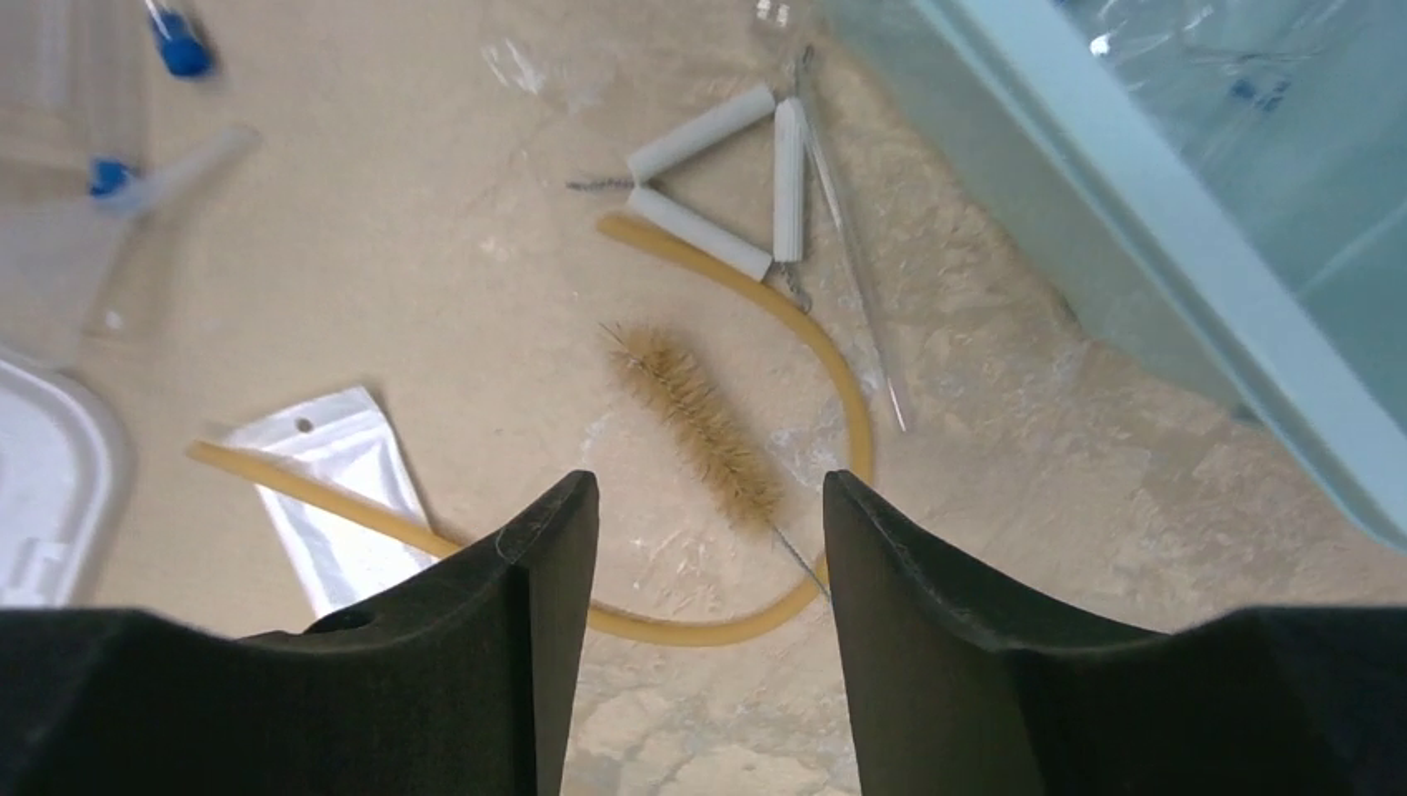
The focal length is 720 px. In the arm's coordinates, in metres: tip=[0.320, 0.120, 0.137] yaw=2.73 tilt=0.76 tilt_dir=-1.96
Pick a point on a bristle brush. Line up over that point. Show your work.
Bristle brush: at (657, 365)
Going straight down, the gripper lands at: (720, 405)
Error right in the picture: about -0.023 m
Error up in the picture: about 0.015 m
Picture right, in the arm's axes = (cos(yaw), sin(yaw)) = (cos(2.73), sin(2.73)) = (-0.916, 0.400)
Picture up, in the arm's axes = (-sin(yaw), cos(yaw)) = (-0.400, -0.916)
Move = error right * picture right + error up * picture up = -0.023 * (-0.916, 0.400) + 0.015 * (-0.400, -0.916) = (0.015, -0.023) m
Goal = tip + move = (0.320, 0.120) + (0.015, -0.023) = (0.335, 0.097) m
Length of the move = sqrt(0.015^2 + (-0.023)^2) = 0.027 m
Already lined up (within 0.02 m)? 0.027 >= 0.02, so no
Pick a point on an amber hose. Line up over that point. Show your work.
Amber hose: at (261, 471)
Going straight down, the gripper lands at: (720, 405)
Error right in the picture: about -0.180 m
Error up in the picture: about -0.026 m
Picture right, in the arm's axes = (cos(yaw), sin(yaw)) = (cos(2.73), sin(2.73)) = (-0.916, 0.400)
Picture up, in the arm's axes = (-sin(yaw), cos(yaw)) = (-0.400, -0.916)
Move = error right * picture right + error up * picture up = -0.180 * (-0.916, 0.400) + (-0.026) * (-0.400, -0.916) = (0.175, -0.048) m
Goal = tip + move = (0.320, 0.120) + (0.175, -0.048) = (0.495, 0.072) m
Length of the move = sqrt(0.175^2 + (-0.048)^2) = 0.181 m
Already lined up (within 0.02 m)? 0.181 >= 0.02, so no
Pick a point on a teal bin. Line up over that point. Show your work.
Teal bin: at (1203, 90)
Going straight down, the gripper lands at: (720, 405)
Error right in the picture: about 0.168 m
Error up in the picture: about 0.110 m
Picture right, in the arm's axes = (cos(yaw), sin(yaw)) = (cos(2.73), sin(2.73)) = (-0.916, 0.400)
Picture up, in the arm's axes = (-sin(yaw), cos(yaw)) = (-0.400, -0.916)
Move = error right * picture right + error up * picture up = 0.168 * (-0.916, 0.400) + 0.110 * (-0.400, -0.916) = (-0.198, -0.034) m
Goal = tip + move = (0.320, 0.120) + (-0.198, -0.034) = (0.122, 0.086) m
Length of the move = sqrt((-0.198)^2 + (-0.034)^2) = 0.201 m
Already lined up (within 0.02 m)? 0.201 >= 0.02, so no
